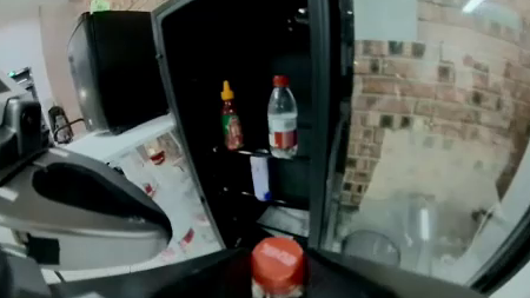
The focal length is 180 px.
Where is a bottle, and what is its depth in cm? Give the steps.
Position in the image: (283, 110)
Endpoints: (281, 75), (283, 157)
Apparent size = sqrt((283 - 281)^2 + (157 - 75)^2) = 82 px
Physical size: about 17.4 cm
Depth = focal length * physical size / apparent size = 180 * 17.4 / 82 = 38.2 cm
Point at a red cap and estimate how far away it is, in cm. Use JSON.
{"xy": [278, 257], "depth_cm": 9.1}
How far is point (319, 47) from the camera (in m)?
0.159
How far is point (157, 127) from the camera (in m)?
0.554
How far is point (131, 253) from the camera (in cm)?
7.2
